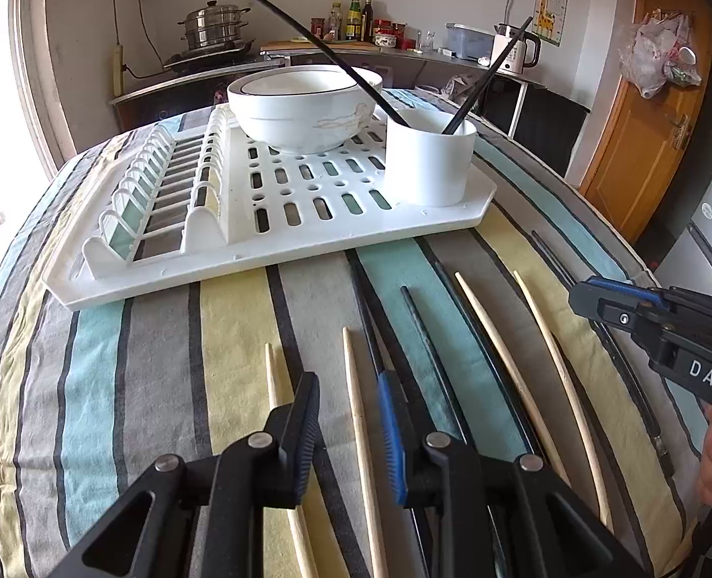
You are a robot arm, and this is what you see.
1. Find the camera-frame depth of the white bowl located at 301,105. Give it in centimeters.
21.5 cm
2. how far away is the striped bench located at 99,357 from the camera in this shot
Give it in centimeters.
13.7 cm
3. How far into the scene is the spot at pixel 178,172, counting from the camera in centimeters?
26.7 cm
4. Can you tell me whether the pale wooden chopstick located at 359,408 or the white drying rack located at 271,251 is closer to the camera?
the pale wooden chopstick
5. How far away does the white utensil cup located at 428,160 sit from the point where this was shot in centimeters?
19.7 cm
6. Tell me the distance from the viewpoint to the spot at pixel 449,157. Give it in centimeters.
19.4 cm
